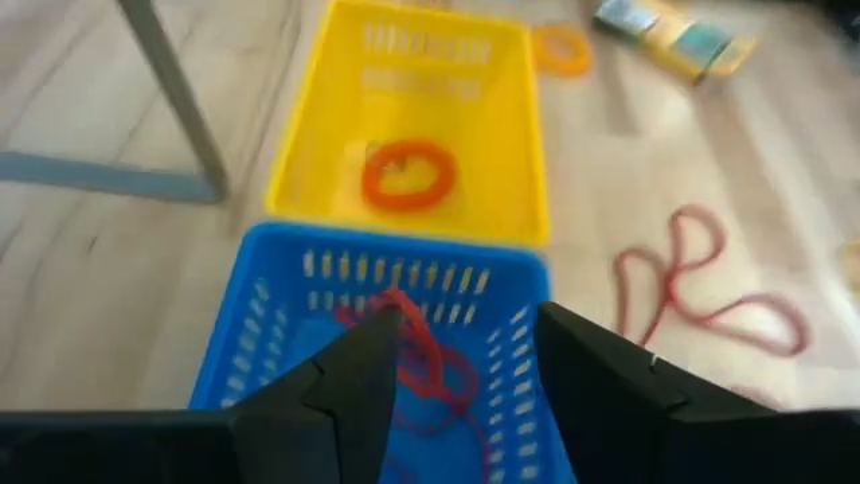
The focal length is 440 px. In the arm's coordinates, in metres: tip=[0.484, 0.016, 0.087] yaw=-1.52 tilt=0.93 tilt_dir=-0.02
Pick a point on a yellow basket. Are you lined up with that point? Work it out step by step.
Yellow basket: at (402, 128)
Going straight down, the gripper lands at: (438, 409)
Error right in the image ≈ -0.022 m
Error up in the image ≈ 0.166 m
Image right, in the arm's axes = (cos(yaw), sin(yaw)) = (cos(-1.52), sin(-1.52)) = (0.051, -0.999)
Image up, in the arm's axes = (-sin(yaw), cos(yaw)) = (0.999, 0.051)
Move = error right × image right + error up × image up = -0.022 × (0.051, -0.999) + 0.166 × (0.999, 0.051) = (0.165, 0.030) m
Target = tip + move = (0.484, 0.016) + (0.165, 0.030) = (0.649, 0.046) m
Distance to move = √(0.165² + 0.030²) = 0.168 m
Lined up (within 0.02 m)? 0.168 ≥ 0.02, so no
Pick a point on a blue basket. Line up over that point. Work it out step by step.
Blue basket: at (323, 326)
Going straight down, the gripper lands at: (438, 409)
Error right in the image ≈ -0.053 m
Error up in the image ≈ 0.035 m
Image right, in the arm's axes = (cos(yaw), sin(yaw)) = (cos(-1.52), sin(-1.52)) = (0.051, -0.999)
Image up, in the arm's axes = (-sin(yaw), cos(yaw)) = (0.999, 0.051)
Move = error right × image right + error up × image up = -0.053 × (0.051, -0.999) + 0.035 × (0.999, 0.051) = (0.032, 0.055) m
Target = tip + move = (0.484, 0.016) + (0.032, 0.055) = (0.516, 0.071) m
Distance to move = √(0.032² + 0.055²) = 0.064 m
Lined up already (within 0.02 m)? 0.064 ≥ 0.02, so no
